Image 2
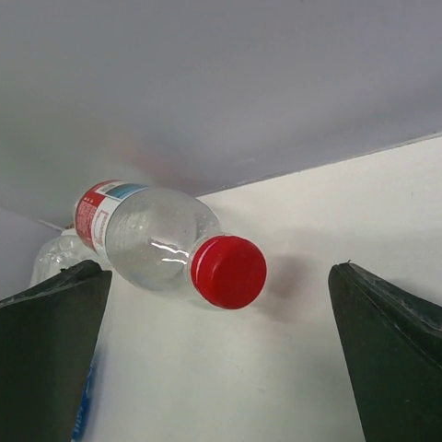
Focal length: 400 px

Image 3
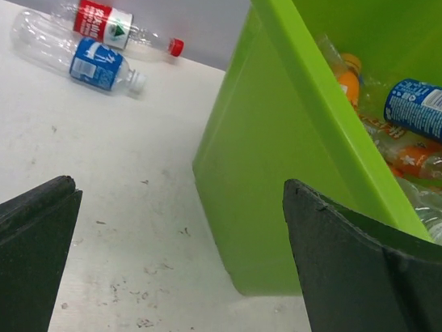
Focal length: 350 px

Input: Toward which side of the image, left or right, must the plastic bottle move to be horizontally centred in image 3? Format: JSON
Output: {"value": "right"}
